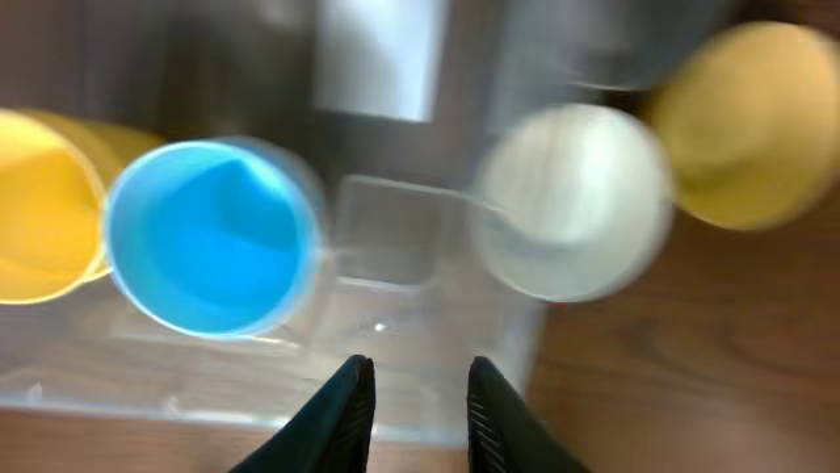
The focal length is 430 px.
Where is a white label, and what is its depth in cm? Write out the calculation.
Location: (374, 59)
Endpoints: (315, 53), (440, 62)
Apparent span = √((440 − 315)² + (62 − 53)²) = 125 px
Real span ≈ 7.9 cm
Distance from the camera = focal length × real span ÷ apparent span = 430 × 7.9 ÷ 125 = 27.2 cm
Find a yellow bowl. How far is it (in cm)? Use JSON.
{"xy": [748, 125], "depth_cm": 30.2}
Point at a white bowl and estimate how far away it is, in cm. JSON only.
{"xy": [571, 197], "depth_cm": 30.2}
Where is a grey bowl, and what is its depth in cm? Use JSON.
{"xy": [617, 41], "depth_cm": 28.1}
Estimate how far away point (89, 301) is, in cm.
29.4
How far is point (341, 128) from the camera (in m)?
0.279
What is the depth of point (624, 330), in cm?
33.5
